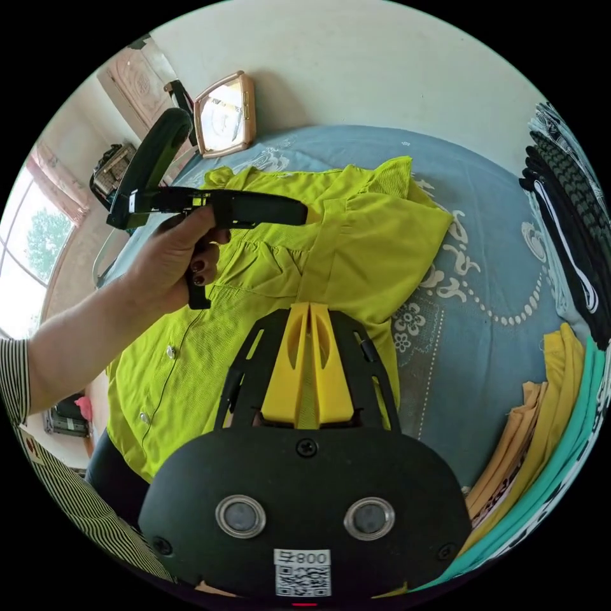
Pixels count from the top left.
### depth check: the point at column 426, row 428 vs the point at column 169, row 422, which is farther
the point at column 169, row 422

### How far into the scene is the point at column 296, row 261, counting from the camera? I need it in centimeters. Roughly is fine.
24 cm

### If I'm looking through this camera, how far away is the point at column 432, row 423? I need it in centimeters. Roughly is fine.
14 cm

### Tell me how far into the scene the point at column 449, row 333 sits, measured from the camera. I need it in centimeters. Roughly is fine.
17 cm

### What's the 3D distance the point at column 310, row 237 to the point at column 432, row 423? I need it in centimeters. Roughly is fine.
29 cm

